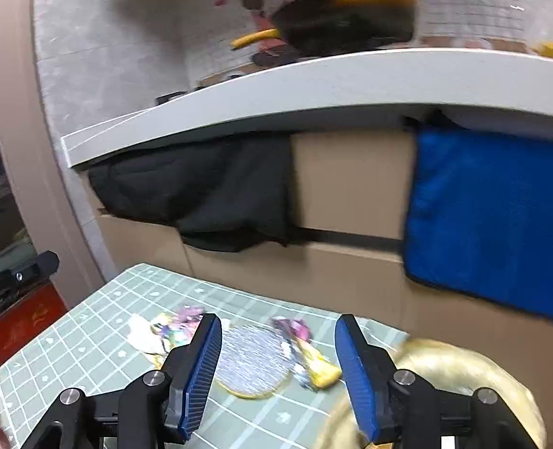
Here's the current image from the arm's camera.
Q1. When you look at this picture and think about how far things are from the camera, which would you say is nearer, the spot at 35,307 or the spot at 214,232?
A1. the spot at 214,232

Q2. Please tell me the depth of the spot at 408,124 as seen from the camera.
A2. 0.270 meters

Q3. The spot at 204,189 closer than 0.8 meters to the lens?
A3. yes

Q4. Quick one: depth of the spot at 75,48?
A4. 0.684 meters

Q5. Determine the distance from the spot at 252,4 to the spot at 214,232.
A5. 0.847 meters

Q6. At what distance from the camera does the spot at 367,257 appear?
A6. 0.362 meters

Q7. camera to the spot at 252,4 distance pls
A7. 0.813 meters

